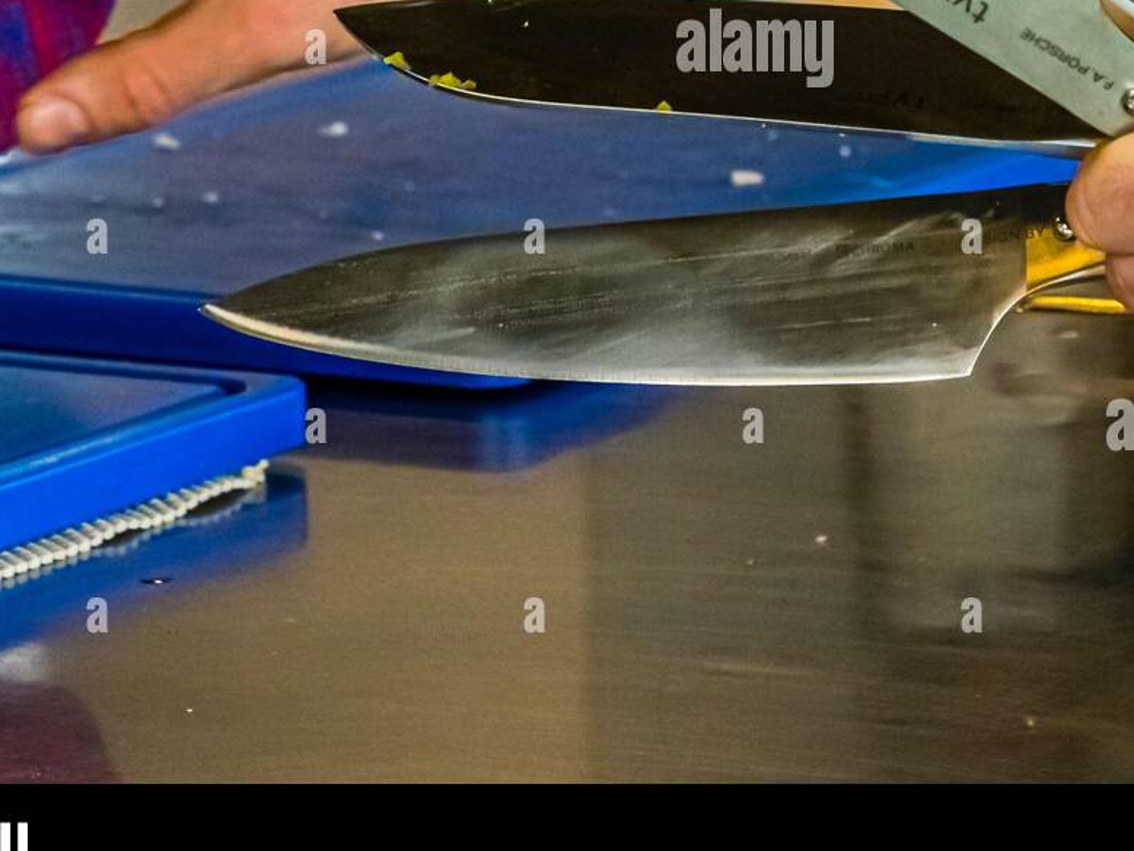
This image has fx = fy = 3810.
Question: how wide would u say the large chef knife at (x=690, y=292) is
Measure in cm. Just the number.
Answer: 3.9

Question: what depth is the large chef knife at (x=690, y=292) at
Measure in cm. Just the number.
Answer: 92.7

